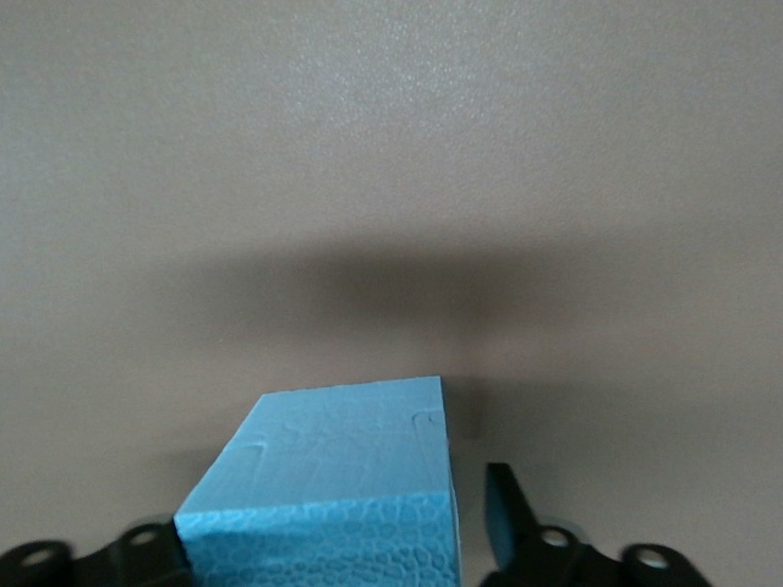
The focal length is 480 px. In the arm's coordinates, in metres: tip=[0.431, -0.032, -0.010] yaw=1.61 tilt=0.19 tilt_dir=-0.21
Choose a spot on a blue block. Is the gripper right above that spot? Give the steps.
Blue block: at (330, 489)
Going straight down, the gripper lands at: (365, 477)
Error right in the picture ≈ -0.001 m
Error up in the picture ≈ 0.038 m (measured in the arm's xy plane; from this camera angle, the point appears below the landing spot)
Picture right, in the arm's axes = (cos(yaw), sin(yaw)) = (cos(1.61), sin(1.61)) = (-0.039, 0.999)
Picture up, in the arm's axes = (-sin(yaw), cos(yaw)) = (-0.999, -0.039)
Move = error right * picture right + error up * picture up = -0.001 * (-0.039, 0.999) + 0.038 * (-0.999, -0.039) = (-0.038, -0.002) m
Goal = tip + move = (0.431, -0.032) + (-0.038, -0.002) = (0.393, -0.034) m
Distance to move = sqrt((-0.038)^2 + (-0.002)^2) = 0.038 m
Lined up (within 0.02 m)? 0.038 >= 0.02, so no
